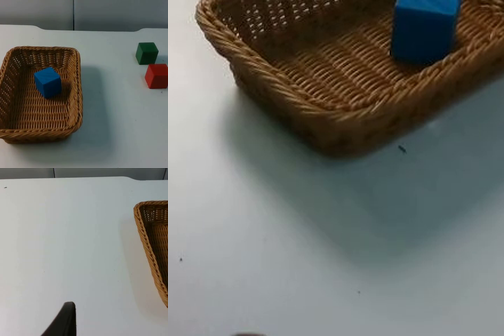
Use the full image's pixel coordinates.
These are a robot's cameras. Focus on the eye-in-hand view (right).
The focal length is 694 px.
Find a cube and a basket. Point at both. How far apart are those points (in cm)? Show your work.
Cube: at (426, 16), depth: about 57.0 cm
Basket: at (389, 30), depth: about 64.2 cm
Gap across the image: about 2.2 cm
Depth gap = 64.2 - 57.0 = 7.2 cm
Distance = sqrt(gap across the image^2 + depth gap^2) = sqrt(2.2^2 + 7.2^2) = 7.5 cm
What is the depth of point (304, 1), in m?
0.63
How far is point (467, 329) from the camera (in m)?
0.44
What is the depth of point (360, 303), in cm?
45.1
